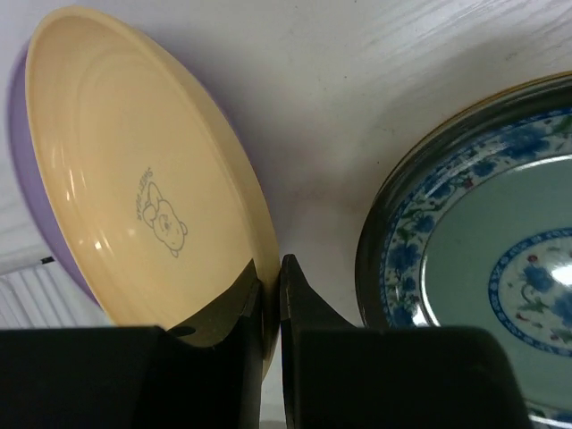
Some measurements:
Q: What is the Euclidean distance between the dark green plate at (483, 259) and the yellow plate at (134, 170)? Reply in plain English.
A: The actual distance between the dark green plate at (483, 259) and the yellow plate at (134, 170) is close to 171 mm.
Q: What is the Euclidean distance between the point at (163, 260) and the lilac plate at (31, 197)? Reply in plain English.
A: The actual distance between the point at (163, 260) and the lilac plate at (31, 197) is close to 129 mm.
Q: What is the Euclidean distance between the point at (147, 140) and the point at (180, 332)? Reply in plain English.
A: The actual distance between the point at (147, 140) and the point at (180, 332) is close to 125 mm.
